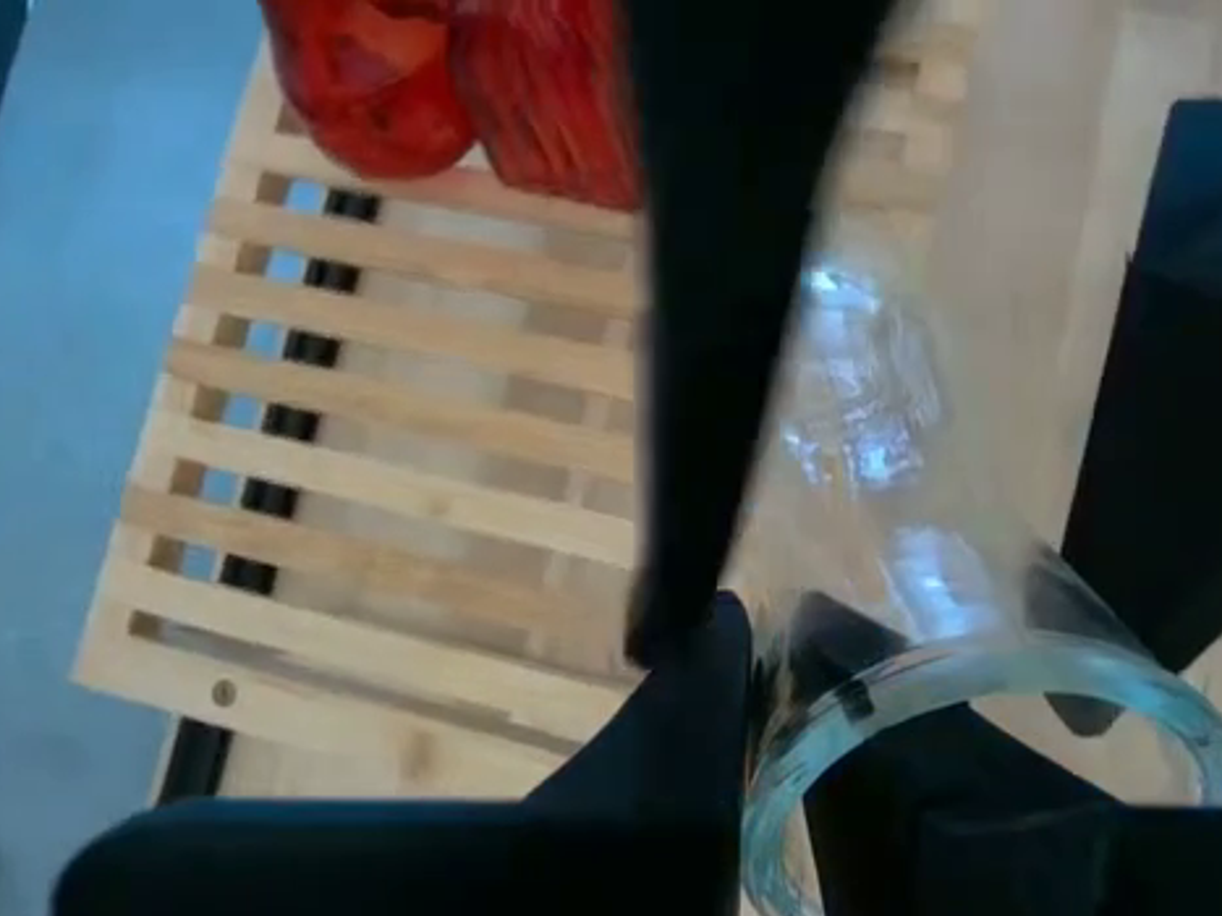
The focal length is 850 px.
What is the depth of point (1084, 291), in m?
0.44
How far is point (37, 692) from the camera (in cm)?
135.1
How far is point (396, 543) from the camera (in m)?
0.29
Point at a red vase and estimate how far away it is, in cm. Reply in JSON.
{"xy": [357, 48], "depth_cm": 23.9}
